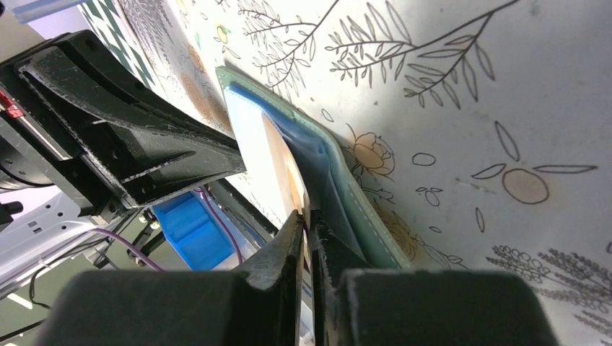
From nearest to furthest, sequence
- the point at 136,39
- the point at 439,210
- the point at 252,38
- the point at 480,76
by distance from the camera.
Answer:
1. the point at 480,76
2. the point at 439,210
3. the point at 252,38
4. the point at 136,39

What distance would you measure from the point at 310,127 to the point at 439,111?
58mm

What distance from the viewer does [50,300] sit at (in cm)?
3.2

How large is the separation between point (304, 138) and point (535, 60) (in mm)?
84

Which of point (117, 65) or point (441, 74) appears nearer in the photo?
point (441, 74)

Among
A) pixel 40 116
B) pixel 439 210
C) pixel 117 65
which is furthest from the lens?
pixel 117 65

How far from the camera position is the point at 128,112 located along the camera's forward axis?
0.175m

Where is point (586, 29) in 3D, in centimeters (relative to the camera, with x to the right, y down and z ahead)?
(4.0, -2.2, 4.5)

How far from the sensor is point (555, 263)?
2.85 inches

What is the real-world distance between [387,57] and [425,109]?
0.051 feet

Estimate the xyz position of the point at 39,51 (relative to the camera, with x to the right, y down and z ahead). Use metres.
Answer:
(-0.136, -0.063, 0.156)

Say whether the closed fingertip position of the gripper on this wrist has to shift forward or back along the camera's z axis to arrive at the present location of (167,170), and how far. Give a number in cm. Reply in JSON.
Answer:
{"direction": "forward", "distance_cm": 5.6}

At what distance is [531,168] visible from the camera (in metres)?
0.064

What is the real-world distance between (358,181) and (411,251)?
3.4 cm

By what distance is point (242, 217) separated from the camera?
0.404 metres

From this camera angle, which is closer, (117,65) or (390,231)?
(390,231)

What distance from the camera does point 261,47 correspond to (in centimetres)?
12.0

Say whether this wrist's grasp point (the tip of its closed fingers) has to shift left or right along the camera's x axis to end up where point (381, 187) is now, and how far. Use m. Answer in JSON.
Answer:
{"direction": "right", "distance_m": 0.027}

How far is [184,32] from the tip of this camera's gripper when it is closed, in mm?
128

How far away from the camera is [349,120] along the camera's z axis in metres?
0.103

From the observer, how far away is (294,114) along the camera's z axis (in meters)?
0.127

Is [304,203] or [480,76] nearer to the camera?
[480,76]

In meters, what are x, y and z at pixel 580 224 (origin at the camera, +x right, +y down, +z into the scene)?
(0.055, 0.010, 0.062)

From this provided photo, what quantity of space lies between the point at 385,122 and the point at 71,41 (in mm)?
178

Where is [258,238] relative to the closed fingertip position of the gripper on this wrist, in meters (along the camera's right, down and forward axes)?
(-0.063, 0.061, 0.247)

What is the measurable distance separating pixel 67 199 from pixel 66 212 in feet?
0.058

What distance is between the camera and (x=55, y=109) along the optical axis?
160mm
